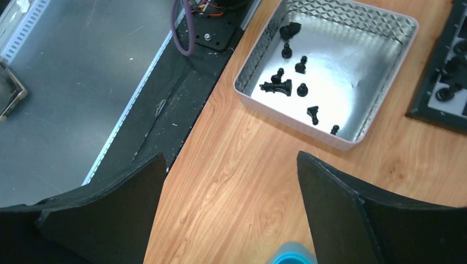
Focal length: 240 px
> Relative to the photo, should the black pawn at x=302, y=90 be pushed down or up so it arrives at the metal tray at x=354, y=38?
Up.
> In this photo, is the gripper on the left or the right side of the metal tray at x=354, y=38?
Left.
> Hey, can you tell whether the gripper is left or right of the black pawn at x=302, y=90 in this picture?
Left.
